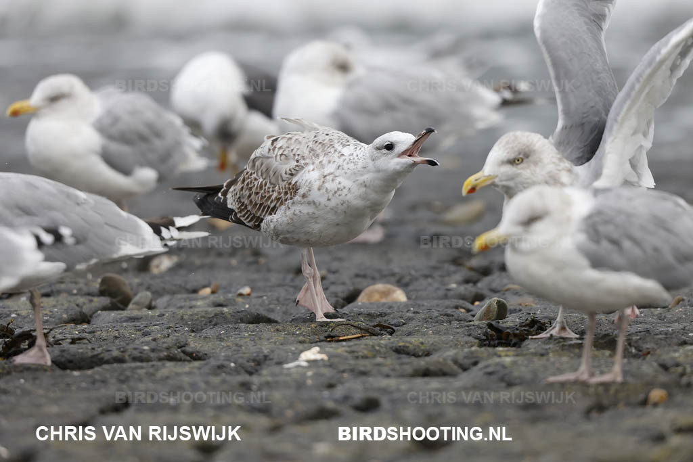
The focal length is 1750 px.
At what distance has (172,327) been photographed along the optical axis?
9.71 meters

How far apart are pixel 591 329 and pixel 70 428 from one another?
241 centimetres

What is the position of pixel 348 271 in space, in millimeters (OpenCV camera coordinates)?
(19, 324, 13930)

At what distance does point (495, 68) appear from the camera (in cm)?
3291

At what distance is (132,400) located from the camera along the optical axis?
6.90m

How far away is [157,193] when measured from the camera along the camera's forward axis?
20.9m

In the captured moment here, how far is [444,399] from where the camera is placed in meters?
6.72

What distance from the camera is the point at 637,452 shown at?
5.46 meters

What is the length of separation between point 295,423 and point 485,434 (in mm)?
770

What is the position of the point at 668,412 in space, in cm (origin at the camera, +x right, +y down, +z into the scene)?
(114, 64, 619)

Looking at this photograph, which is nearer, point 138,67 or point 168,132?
point 168,132

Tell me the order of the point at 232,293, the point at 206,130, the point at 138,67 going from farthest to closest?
the point at 138,67 → the point at 206,130 → the point at 232,293

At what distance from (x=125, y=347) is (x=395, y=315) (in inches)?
89.0

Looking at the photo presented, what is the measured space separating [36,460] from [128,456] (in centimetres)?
30

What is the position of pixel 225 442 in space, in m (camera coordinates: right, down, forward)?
(-0.42, 0.73, 6.04)

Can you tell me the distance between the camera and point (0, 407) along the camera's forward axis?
6.76m

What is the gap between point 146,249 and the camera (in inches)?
363

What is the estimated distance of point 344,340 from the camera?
30.1 ft

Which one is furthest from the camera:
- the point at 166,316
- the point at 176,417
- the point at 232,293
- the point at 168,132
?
the point at 168,132

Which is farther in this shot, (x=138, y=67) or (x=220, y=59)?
(x=138, y=67)

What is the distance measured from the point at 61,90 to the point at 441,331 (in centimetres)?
759

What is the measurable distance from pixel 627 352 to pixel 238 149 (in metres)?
13.4

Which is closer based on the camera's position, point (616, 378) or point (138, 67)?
point (616, 378)
